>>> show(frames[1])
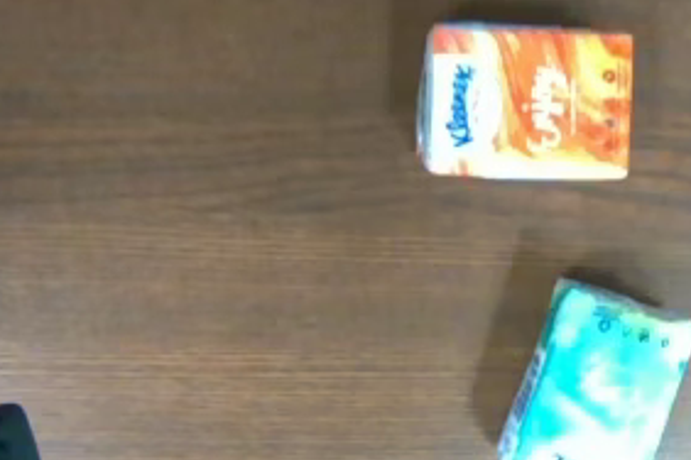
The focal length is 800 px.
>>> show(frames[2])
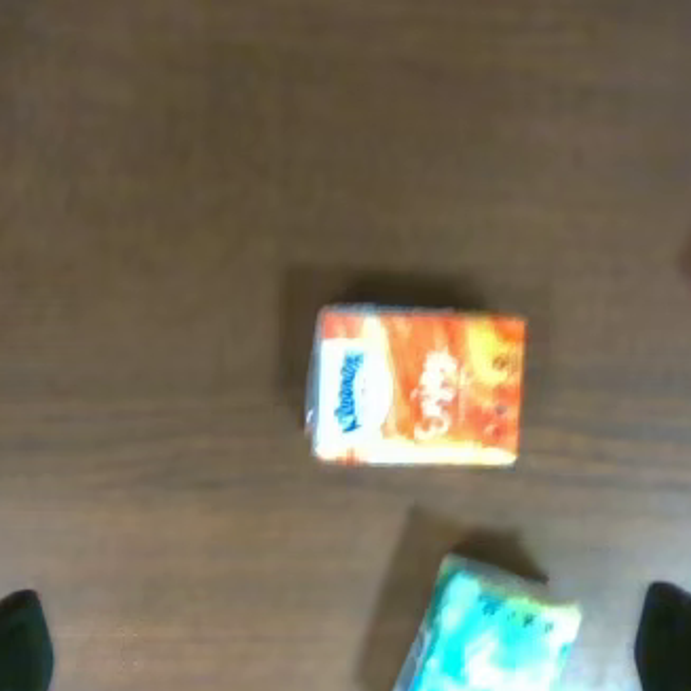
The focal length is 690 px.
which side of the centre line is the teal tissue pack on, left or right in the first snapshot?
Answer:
Right
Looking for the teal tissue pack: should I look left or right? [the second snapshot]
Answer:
Right
